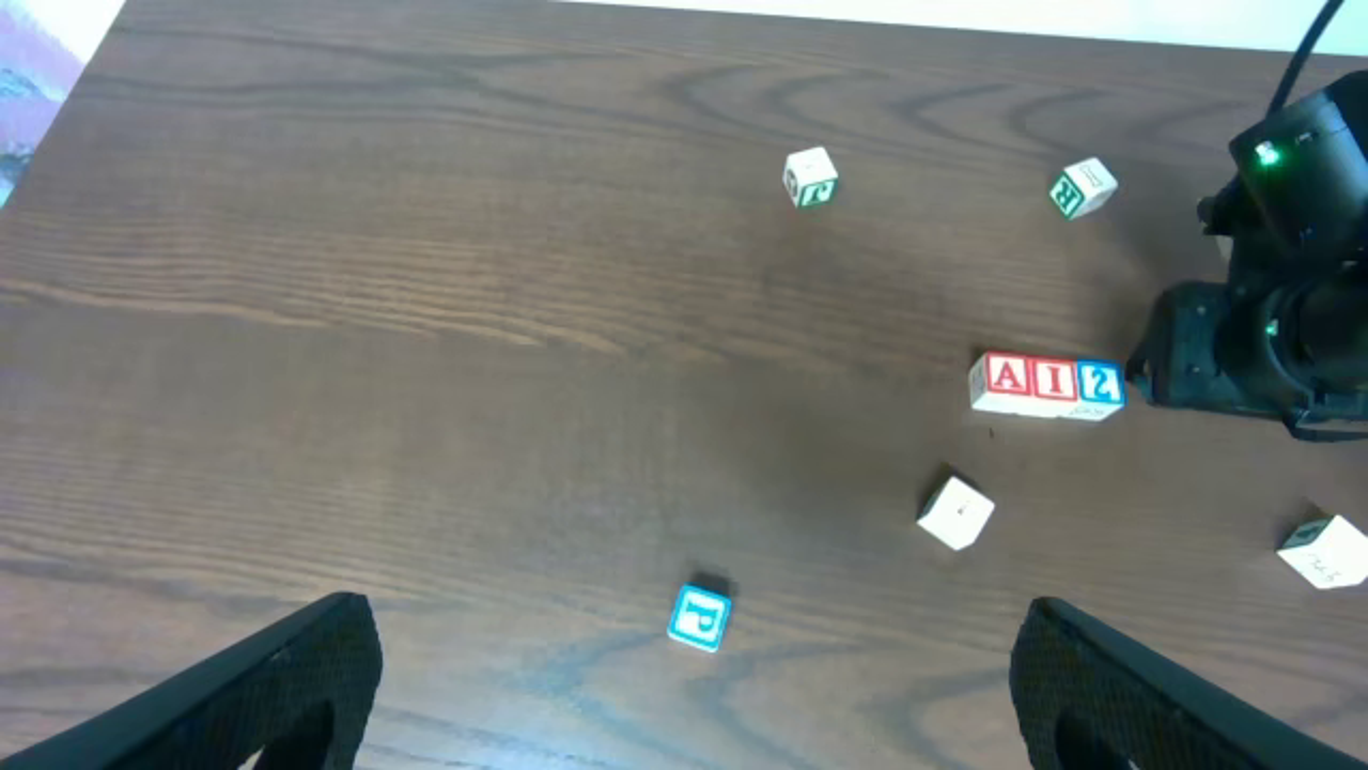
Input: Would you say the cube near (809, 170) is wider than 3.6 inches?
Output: No
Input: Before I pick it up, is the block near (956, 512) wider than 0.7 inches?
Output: Yes
